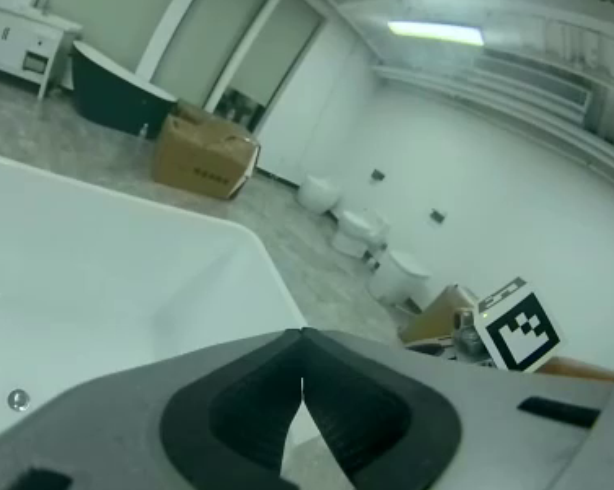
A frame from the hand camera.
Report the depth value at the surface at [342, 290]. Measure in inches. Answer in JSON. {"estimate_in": 91.8}
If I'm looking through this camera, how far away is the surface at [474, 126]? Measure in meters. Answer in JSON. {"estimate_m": 2.667}
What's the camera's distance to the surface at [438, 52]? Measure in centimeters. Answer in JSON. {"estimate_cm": 248.0}
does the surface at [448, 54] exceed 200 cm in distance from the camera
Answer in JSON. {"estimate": true}
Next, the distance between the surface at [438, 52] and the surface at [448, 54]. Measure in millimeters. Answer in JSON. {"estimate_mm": 162}
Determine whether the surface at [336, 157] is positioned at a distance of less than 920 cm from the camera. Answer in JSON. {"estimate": true}
